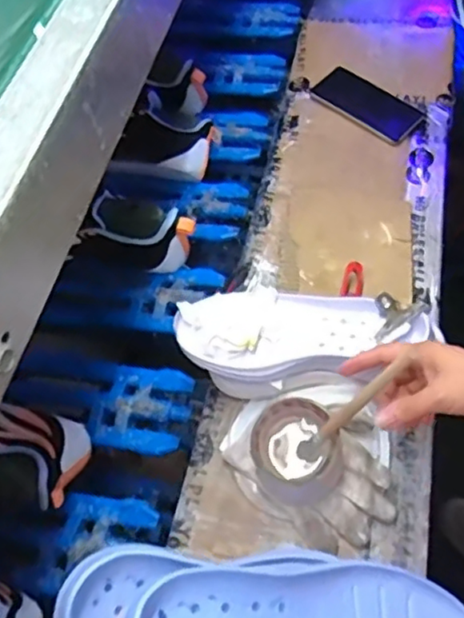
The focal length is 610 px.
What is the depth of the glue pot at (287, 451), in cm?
57.8
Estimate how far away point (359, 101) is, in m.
0.879
